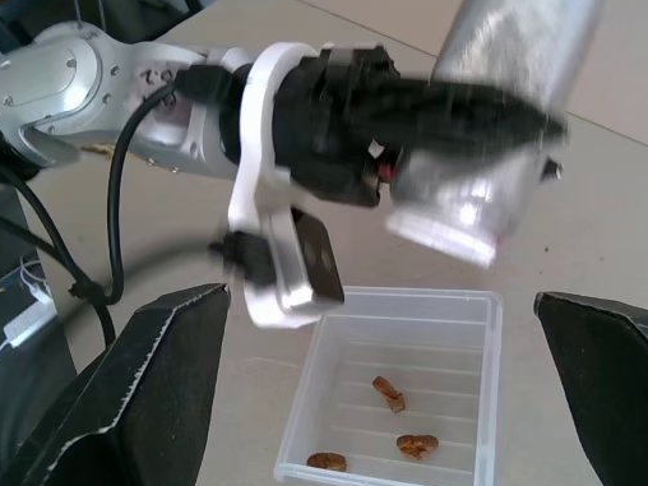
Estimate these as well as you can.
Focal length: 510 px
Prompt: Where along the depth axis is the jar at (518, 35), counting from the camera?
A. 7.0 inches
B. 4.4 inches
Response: A

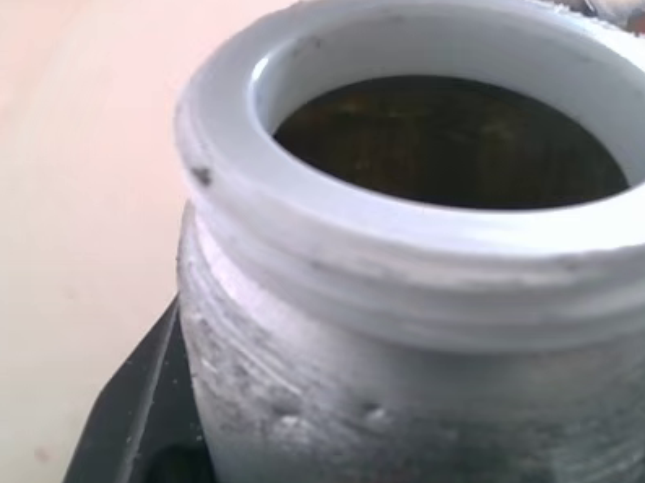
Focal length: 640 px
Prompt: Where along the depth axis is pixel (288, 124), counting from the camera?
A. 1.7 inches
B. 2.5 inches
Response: B

